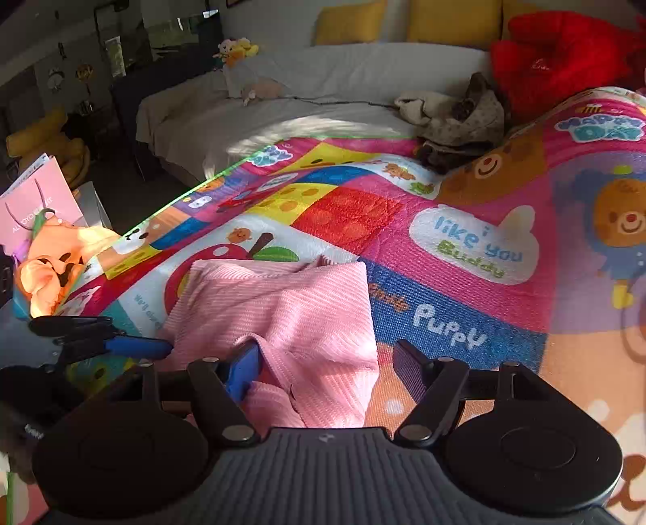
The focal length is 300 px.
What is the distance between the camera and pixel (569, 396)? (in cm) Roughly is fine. approx. 15 cm
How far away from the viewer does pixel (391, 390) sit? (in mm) approx. 196 mm
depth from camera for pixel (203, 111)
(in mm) approx. 1414 mm
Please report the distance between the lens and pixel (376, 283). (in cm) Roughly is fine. approx. 27 cm
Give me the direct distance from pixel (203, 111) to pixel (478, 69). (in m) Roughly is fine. approx. 1.39 m
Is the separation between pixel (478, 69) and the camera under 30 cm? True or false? false
